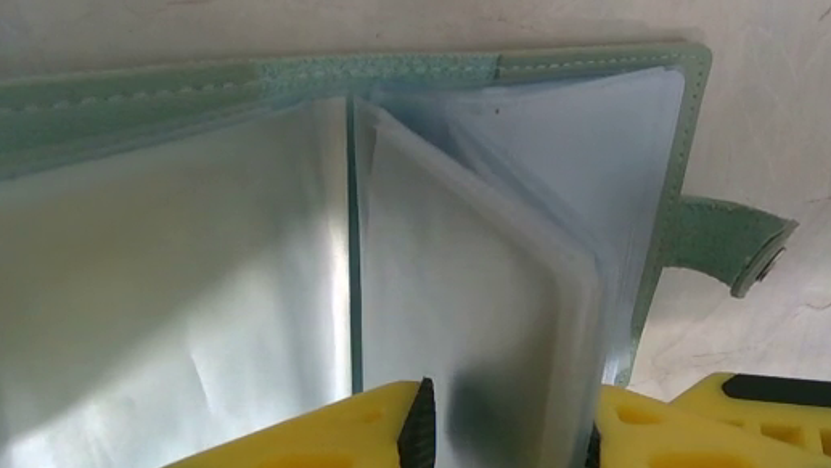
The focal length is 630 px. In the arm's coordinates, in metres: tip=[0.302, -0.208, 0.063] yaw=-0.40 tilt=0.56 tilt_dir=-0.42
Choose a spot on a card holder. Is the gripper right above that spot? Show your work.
Card holder: pixel (394, 81)
Going straight down, the gripper lands at: (500, 414)
Error right in the picture ~ 0.007 m (as if seen from straight overhead; perspective puts the point's pixel left of the landing spot)
Error up in the picture ~ 0.038 m
Picture right, in the arm's axes = (cos(yaw), sin(yaw)) = (cos(-0.40), sin(-0.40)) = (0.921, -0.389)
Picture up, in the arm's axes = (-sin(yaw), cos(yaw)) = (0.389, 0.921)
Move = error right * picture right + error up * picture up = 0.007 * (0.921, -0.389) + 0.038 * (0.389, 0.921) = (0.021, 0.032) m
New position = tip + move = (0.302, -0.208) + (0.021, 0.032) = (0.323, -0.176) m
Length of the move = sqrt(0.021**2 + 0.032**2) = 0.038 m
Lined up (within 0.02 m)? 0.038 >= 0.02, so no
